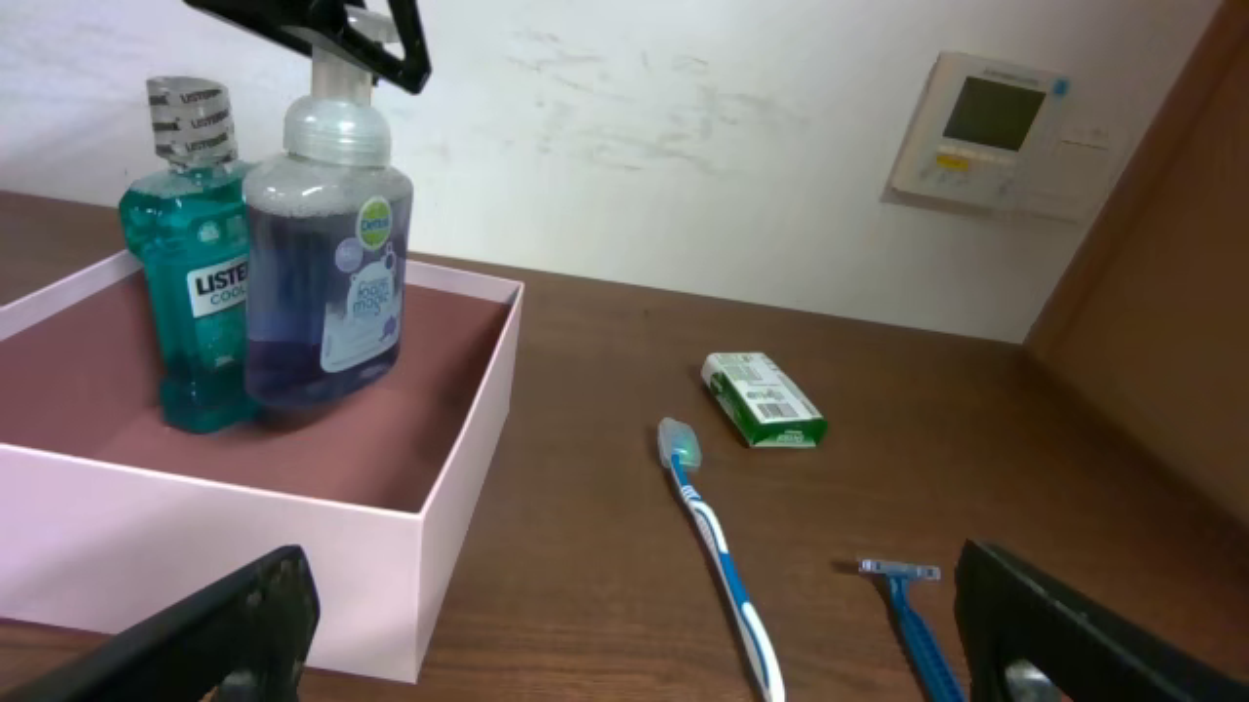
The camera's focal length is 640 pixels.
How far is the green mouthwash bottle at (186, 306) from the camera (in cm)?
31.5
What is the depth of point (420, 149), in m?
0.559
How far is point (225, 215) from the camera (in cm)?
29.4
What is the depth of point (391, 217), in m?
0.270
